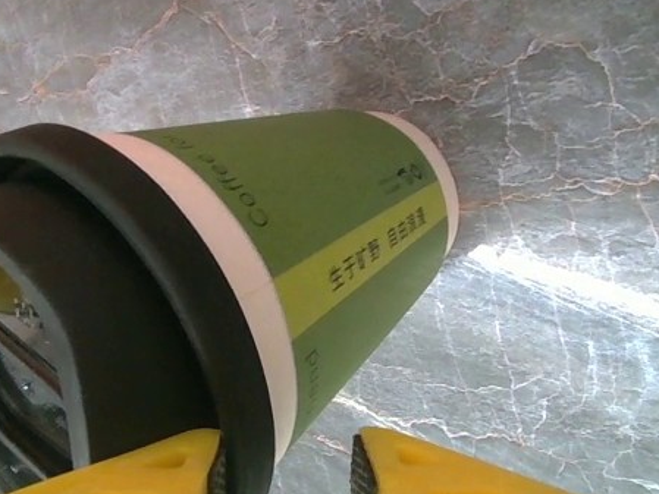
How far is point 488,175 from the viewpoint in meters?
0.169

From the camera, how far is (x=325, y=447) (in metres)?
0.254

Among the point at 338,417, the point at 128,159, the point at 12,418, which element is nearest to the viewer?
the point at 128,159

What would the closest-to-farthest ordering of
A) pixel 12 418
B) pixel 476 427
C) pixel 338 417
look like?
pixel 12 418 → pixel 476 427 → pixel 338 417

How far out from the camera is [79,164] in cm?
8.5

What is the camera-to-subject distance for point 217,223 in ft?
0.297

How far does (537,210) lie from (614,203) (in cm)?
1.9

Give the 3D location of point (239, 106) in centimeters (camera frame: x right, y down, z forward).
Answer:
(-3.4, -5.3, 21.5)

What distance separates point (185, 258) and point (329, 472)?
20.2cm

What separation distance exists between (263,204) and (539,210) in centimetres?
9.5

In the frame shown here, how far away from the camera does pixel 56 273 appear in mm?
80

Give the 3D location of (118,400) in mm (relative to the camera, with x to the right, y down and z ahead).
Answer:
(-30, 22, 80)

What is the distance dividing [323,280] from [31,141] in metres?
0.055

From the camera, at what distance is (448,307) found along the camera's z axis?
7.55 inches

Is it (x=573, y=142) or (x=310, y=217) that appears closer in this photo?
(x=310, y=217)

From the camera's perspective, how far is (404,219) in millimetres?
136

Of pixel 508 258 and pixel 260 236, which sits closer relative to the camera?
pixel 260 236

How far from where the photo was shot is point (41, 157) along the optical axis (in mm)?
87

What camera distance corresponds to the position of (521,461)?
19.6cm

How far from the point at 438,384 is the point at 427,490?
0.138 m

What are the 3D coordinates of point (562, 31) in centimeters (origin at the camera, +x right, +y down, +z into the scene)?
(5.8, -5.4, 14.5)

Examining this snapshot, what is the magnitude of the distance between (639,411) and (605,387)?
0.40 inches

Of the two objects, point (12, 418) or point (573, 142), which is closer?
point (12, 418)
